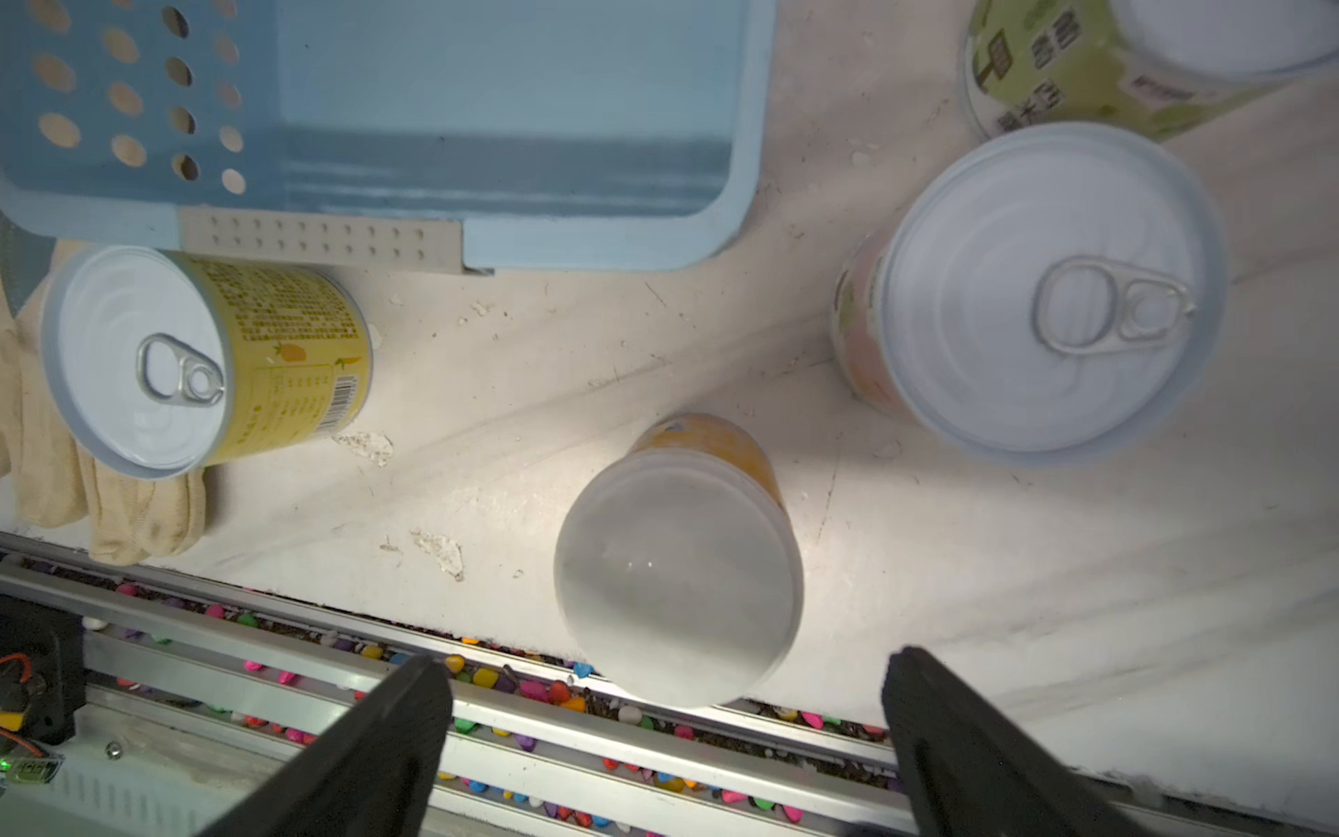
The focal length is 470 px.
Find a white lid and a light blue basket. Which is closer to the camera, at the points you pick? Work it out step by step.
White lid: pixel (676, 565), depth ≈ 12.1 cm
Light blue basket: pixel (551, 132), depth ≈ 18.4 cm
Comparison: 12.1 < 18.4
Closer to the camera: white lid
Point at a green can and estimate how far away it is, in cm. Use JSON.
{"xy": [1141, 65], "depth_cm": 10.8}
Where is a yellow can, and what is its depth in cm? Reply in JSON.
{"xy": [206, 361], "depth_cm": 15.3}
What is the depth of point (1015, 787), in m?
0.063
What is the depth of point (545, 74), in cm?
18.2
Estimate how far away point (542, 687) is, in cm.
24.0
